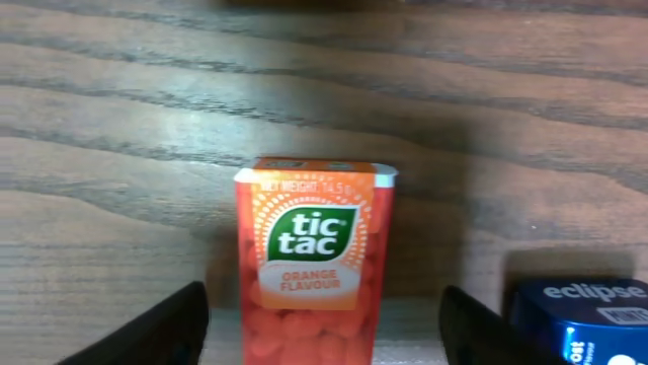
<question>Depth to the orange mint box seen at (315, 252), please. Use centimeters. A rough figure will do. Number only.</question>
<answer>8</answer>
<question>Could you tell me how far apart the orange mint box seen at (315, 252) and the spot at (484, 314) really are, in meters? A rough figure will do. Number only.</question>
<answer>0.04</answer>
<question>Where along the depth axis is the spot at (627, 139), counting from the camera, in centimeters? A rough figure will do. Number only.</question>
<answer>10</answer>
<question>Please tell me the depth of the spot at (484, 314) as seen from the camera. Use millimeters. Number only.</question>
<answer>76</answer>
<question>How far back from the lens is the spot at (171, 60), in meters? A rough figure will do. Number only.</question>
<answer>0.09</answer>
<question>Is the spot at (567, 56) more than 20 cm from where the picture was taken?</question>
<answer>no</answer>
